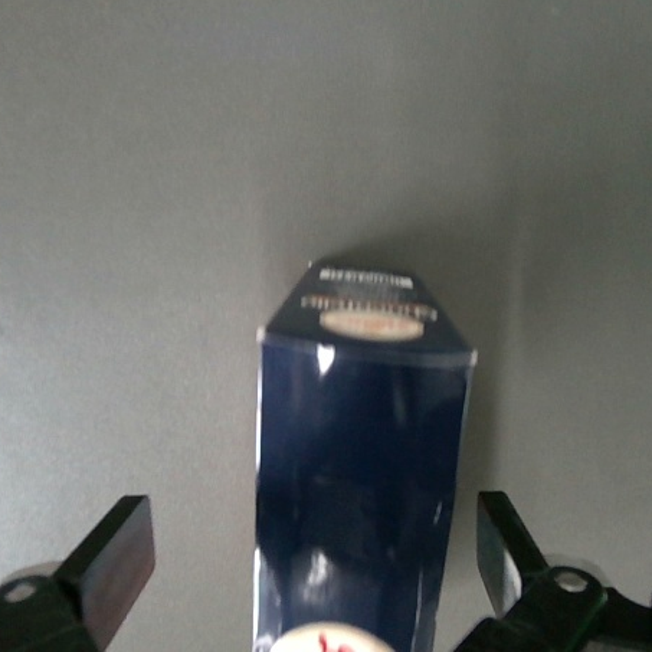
* **the cookie box at column 361, row 465 horizontal offset from tool tip:** right by 1.4 cm
